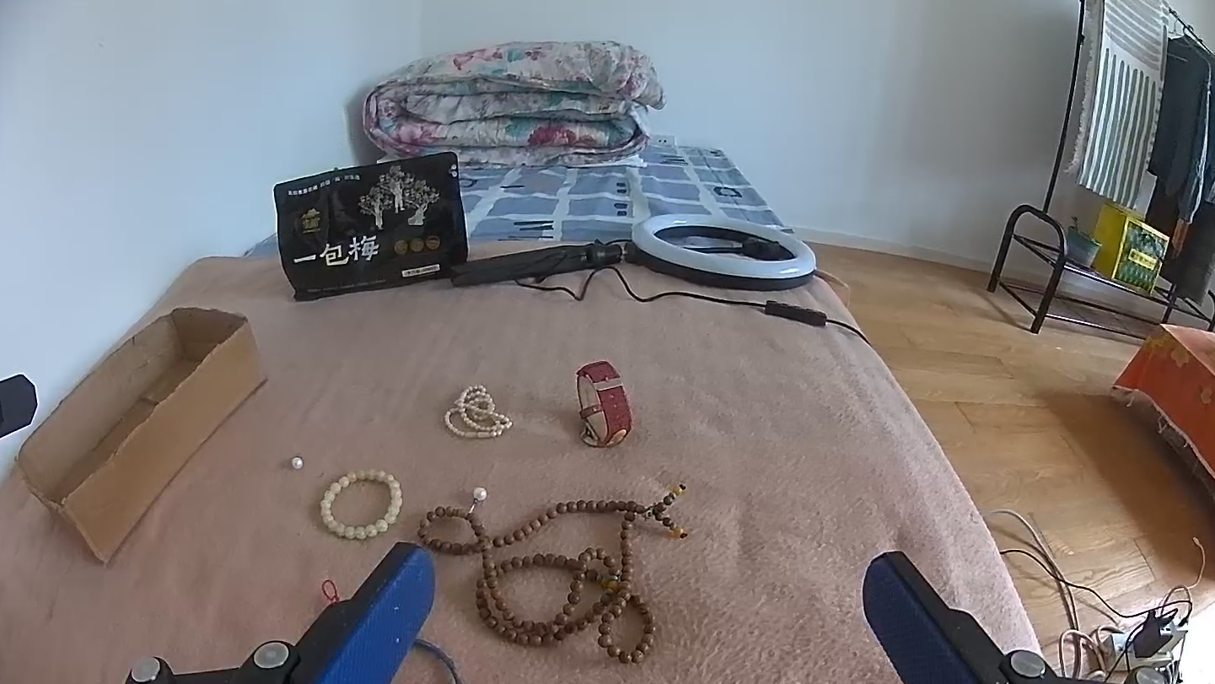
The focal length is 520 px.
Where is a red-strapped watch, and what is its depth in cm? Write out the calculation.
Location: (604, 409)
Endpoints: (600, 361), (608, 446)
Size in pixels = sqrt((608 - 600)^2 + (446 - 361)^2) = 85 px
True size: about 5.8 cm
Distance = focal length * true size / size in pixels = 520 * 5.8 / 85 = 35.5 cm
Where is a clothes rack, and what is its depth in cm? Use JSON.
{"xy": [1063, 265], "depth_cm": 123.6}
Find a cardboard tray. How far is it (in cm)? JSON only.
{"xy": [211, 371], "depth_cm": 31.9}
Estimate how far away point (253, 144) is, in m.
0.688
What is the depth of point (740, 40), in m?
1.359
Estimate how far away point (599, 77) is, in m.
1.016
